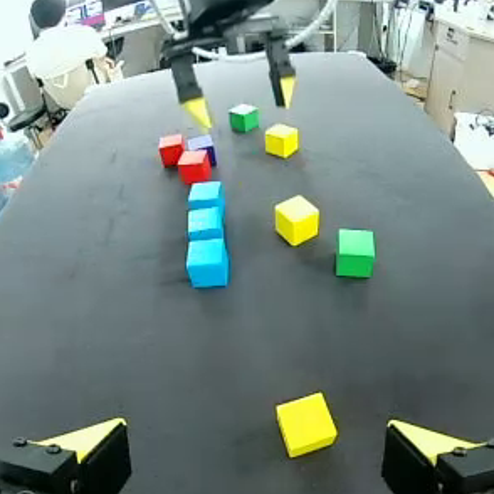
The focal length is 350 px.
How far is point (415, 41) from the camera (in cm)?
181.4
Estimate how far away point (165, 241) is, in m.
0.349
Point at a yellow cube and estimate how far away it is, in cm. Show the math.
Pixel: (306, 427)
Endpoints: (281, 433), (331, 417)
Apparent size = sqrt((331 - 281)^2 + (433 - 417)^2) = 52 px
True size: about 3.2 cm
Depth = focal length * true size / apparent size = 350 * 3.2 / 52 = 21.5 cm
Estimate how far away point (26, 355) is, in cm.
28.1
